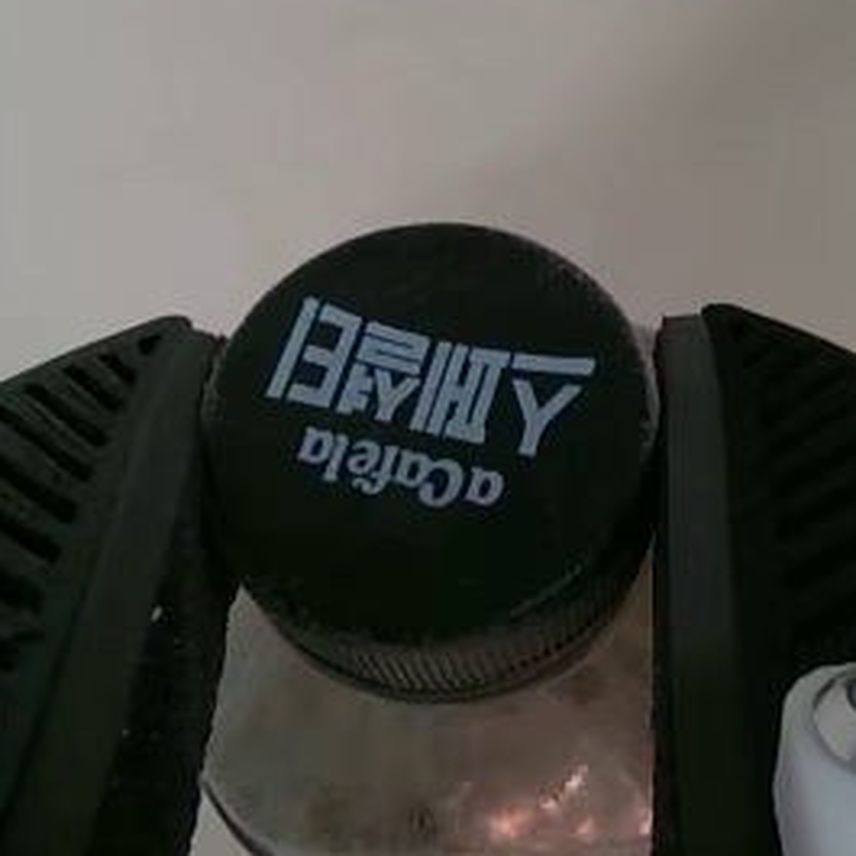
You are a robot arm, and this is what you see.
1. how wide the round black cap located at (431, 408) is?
38 mm.
